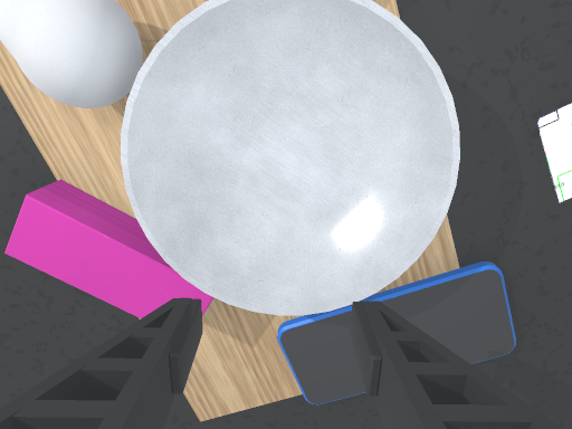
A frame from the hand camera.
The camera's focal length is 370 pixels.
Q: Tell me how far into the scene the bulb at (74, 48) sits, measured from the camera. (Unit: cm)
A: Its depth is about 14.3 cm.
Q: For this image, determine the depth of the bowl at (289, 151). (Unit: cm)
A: Looks like 20.0 cm.
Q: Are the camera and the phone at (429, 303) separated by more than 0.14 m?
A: Yes.
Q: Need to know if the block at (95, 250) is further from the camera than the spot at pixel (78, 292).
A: No.
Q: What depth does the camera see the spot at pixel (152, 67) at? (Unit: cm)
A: The depth is 15.3 cm.
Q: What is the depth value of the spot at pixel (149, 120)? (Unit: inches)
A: Somewhere near 6.7 in.
